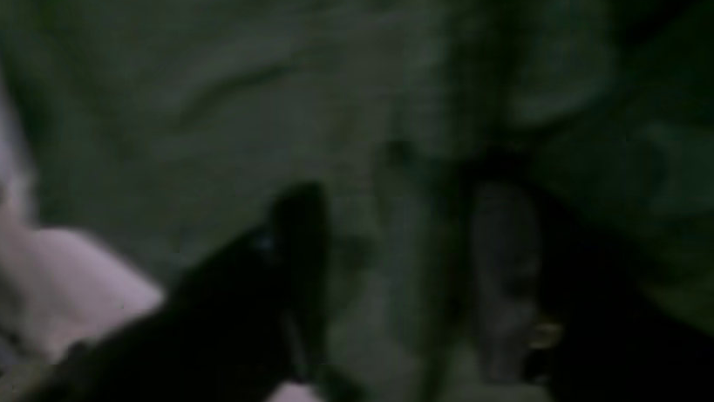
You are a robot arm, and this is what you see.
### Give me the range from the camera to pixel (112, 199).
About 23.4 centimeters

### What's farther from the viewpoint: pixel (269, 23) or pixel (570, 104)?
Pixel (269, 23)

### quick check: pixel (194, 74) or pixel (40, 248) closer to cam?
Pixel (194, 74)

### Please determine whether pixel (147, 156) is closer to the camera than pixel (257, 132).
No

